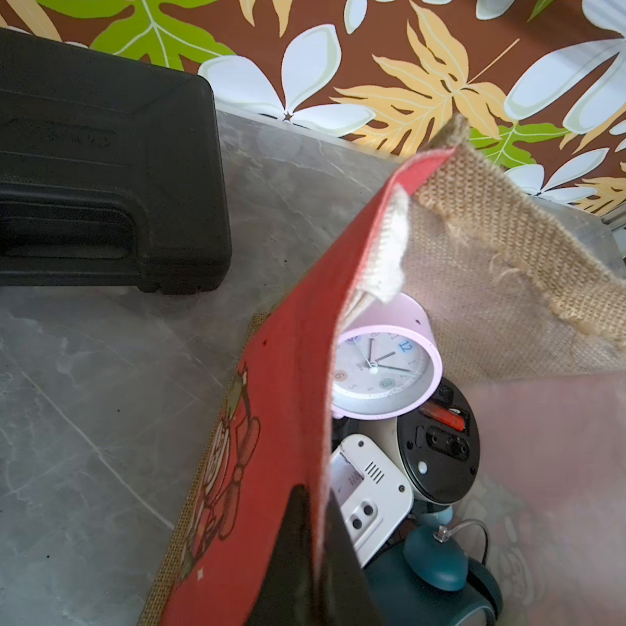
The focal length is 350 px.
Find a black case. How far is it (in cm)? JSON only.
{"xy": [21, 159], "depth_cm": 23.6}
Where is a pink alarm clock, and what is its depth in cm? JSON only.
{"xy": [386, 363], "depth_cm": 22.5}
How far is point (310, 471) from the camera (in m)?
0.083
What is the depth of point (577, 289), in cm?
15.3
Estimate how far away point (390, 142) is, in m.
0.524
